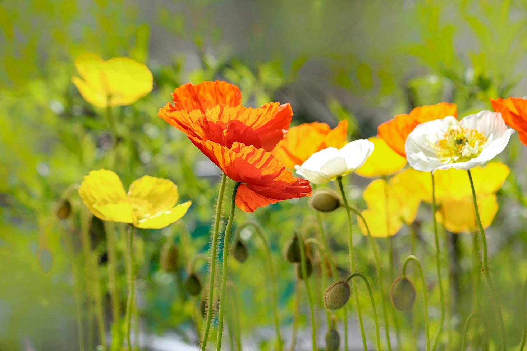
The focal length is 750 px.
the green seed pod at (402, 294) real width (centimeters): 1.6
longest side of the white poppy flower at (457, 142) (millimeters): 68
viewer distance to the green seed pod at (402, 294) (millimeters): 490
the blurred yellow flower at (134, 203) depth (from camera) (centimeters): 51.2
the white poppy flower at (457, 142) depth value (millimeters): 463
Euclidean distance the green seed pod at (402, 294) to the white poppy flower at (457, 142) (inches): 4.2
